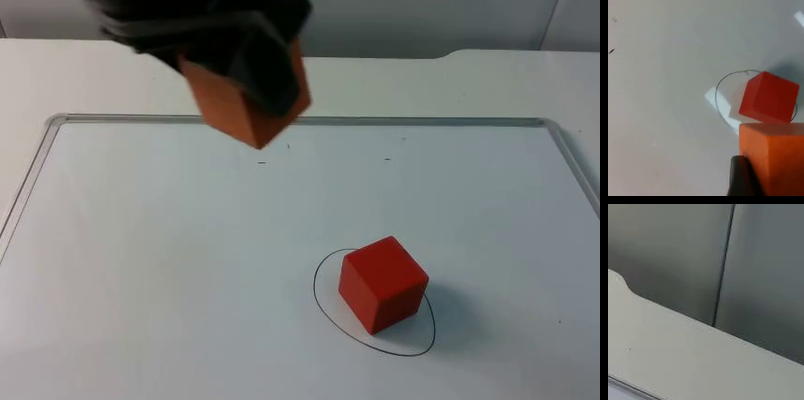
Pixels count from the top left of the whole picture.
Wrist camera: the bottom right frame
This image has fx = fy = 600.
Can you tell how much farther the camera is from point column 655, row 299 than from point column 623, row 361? 0.197 m
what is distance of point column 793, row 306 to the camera 0.830 m
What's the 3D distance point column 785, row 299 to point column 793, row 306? 0.013 m
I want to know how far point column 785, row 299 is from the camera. 0.830 m
